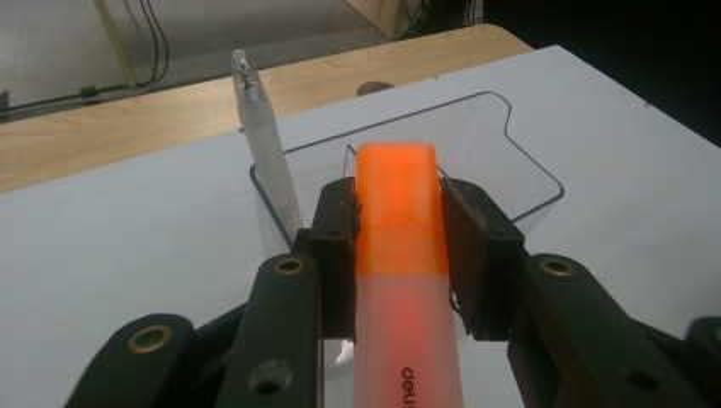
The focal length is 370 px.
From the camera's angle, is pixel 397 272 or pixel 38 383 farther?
pixel 38 383

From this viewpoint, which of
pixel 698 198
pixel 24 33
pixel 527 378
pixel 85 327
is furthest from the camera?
pixel 24 33

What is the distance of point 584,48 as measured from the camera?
26.83 inches

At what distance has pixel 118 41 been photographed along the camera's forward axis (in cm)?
125.6

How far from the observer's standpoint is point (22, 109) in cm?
121.3

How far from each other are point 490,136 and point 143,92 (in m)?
1.47

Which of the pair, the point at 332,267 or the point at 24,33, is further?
the point at 24,33

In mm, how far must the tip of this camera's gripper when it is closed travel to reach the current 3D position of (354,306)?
39

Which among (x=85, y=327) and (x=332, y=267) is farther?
(x=85, y=327)

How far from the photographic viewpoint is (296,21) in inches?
71.92

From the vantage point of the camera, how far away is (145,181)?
250 millimetres

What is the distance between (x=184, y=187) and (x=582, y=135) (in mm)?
346

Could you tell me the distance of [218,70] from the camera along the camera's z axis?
4.856 ft

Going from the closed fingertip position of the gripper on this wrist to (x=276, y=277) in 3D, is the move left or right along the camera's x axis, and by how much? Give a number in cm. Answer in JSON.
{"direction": "left", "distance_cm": 2.5}

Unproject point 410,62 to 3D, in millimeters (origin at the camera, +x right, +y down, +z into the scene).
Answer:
(58, -165, 428)

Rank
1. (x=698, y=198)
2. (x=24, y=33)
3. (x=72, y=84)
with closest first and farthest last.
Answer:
(x=698, y=198) → (x=72, y=84) → (x=24, y=33)

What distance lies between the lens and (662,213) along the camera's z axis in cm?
29.2

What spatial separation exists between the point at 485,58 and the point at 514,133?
0.545 ft

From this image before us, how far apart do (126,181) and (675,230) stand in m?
0.40

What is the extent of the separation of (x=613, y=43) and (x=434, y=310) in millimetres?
764

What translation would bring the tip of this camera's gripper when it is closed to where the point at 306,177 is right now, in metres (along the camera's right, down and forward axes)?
(-0.032, -0.013, 0.043)

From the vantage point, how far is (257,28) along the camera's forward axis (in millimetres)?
1735

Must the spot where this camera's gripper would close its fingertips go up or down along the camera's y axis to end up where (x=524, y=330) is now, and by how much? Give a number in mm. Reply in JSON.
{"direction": "down", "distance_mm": 23}

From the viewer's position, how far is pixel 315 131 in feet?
0.99

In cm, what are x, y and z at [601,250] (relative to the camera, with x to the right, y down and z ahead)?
(17.1, 3.3, 26.1)

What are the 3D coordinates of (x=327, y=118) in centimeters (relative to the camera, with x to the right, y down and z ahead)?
(-2.8, -7.3, 31.5)

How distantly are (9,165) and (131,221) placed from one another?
0.12m
